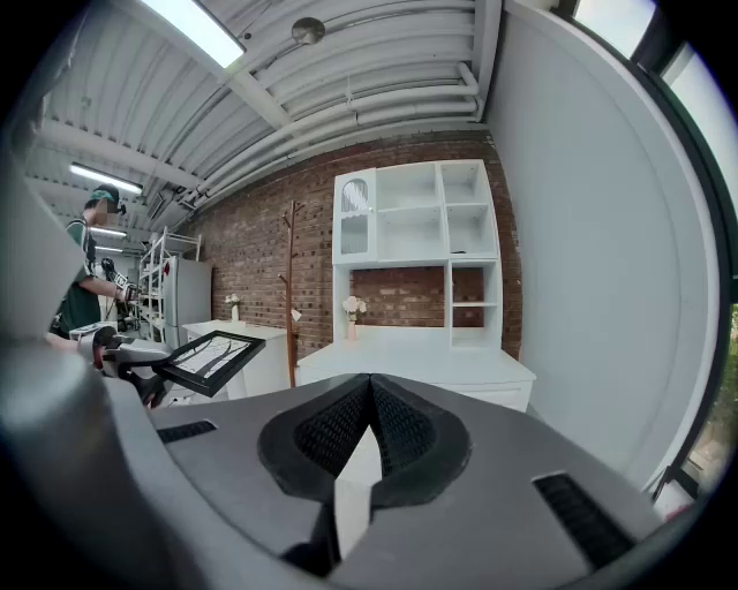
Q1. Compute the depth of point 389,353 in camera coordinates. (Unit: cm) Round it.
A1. 93 cm.

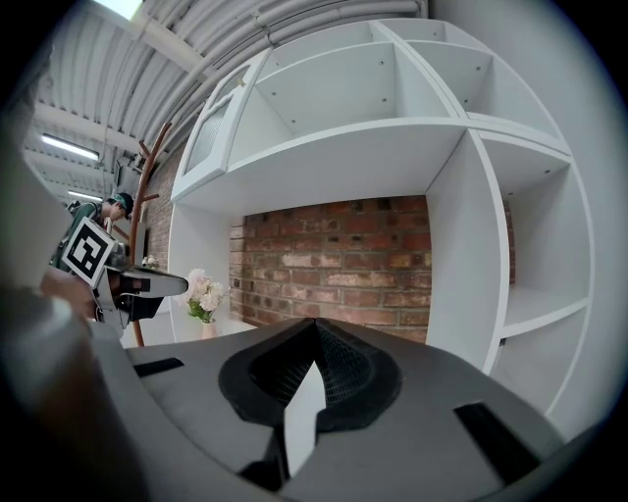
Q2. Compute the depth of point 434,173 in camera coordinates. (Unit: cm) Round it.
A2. 23 cm.

